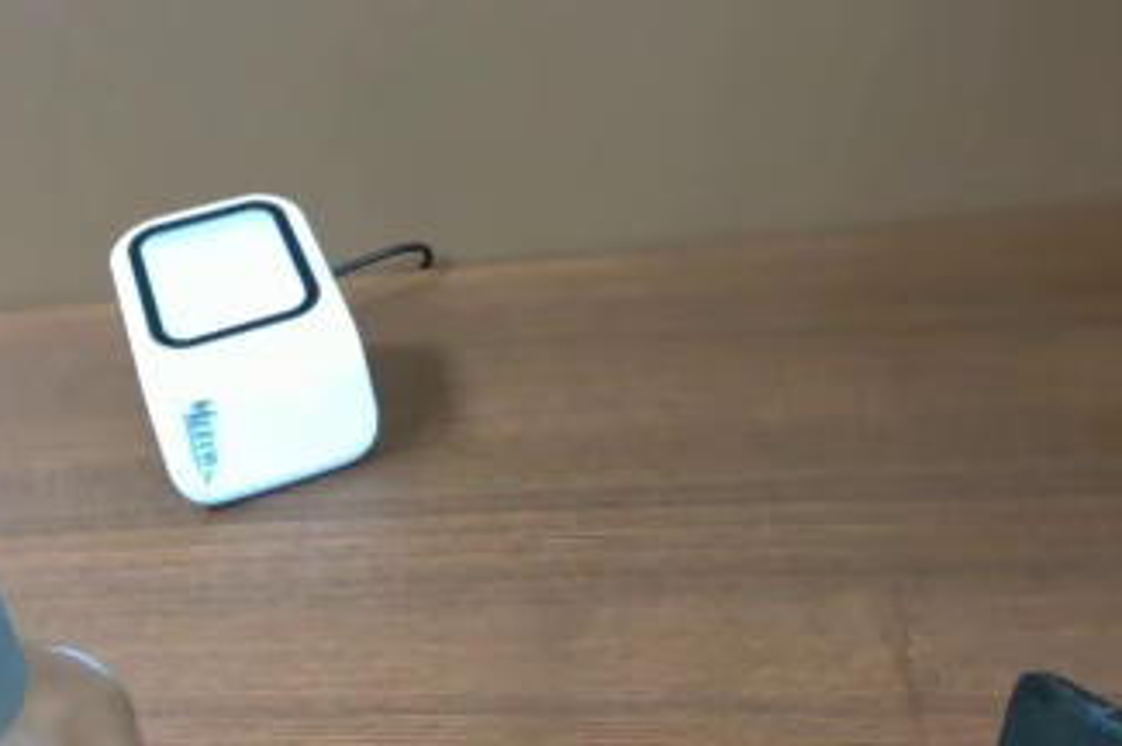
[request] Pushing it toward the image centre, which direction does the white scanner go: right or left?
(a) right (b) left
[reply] a
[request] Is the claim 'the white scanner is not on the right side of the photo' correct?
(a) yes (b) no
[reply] a
